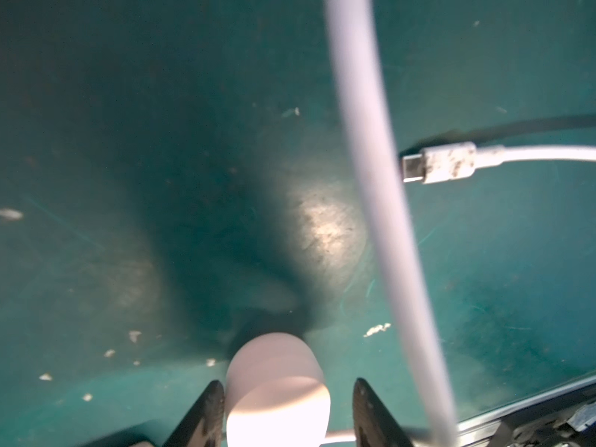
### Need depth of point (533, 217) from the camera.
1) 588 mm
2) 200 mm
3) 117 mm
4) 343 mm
3) 117 mm

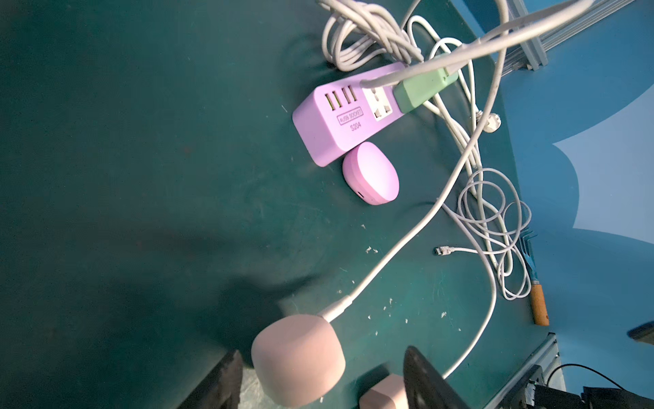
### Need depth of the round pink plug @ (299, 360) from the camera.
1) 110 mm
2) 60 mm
1) 110 mm

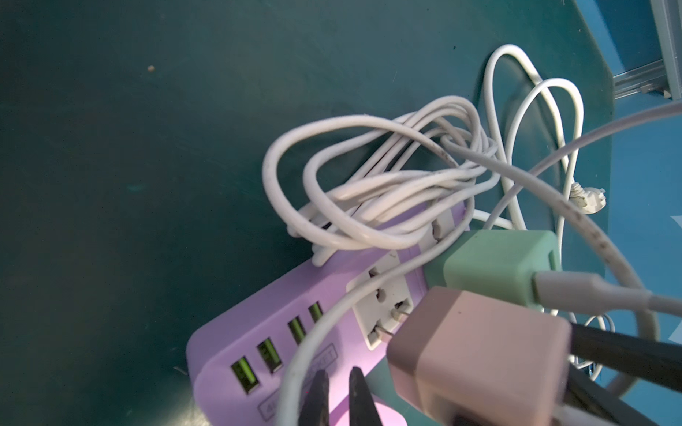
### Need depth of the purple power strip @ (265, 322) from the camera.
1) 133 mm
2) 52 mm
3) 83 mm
3) 83 mm

